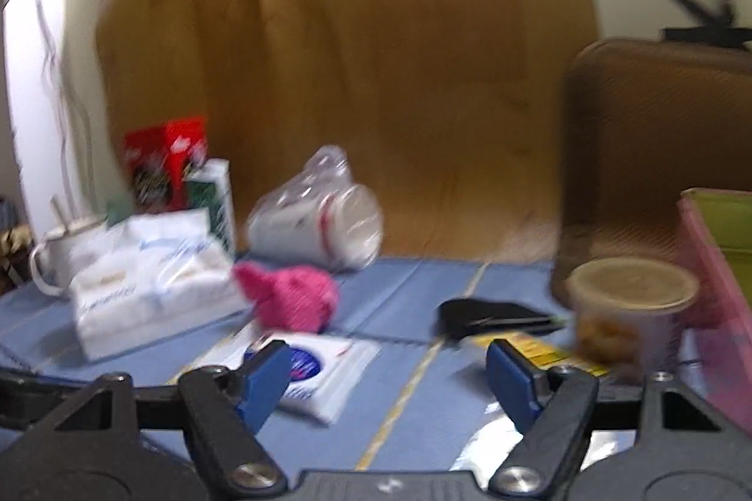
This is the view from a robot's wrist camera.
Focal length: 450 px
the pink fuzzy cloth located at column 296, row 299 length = 7.2 cm
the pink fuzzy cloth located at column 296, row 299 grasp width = 4.8 cm
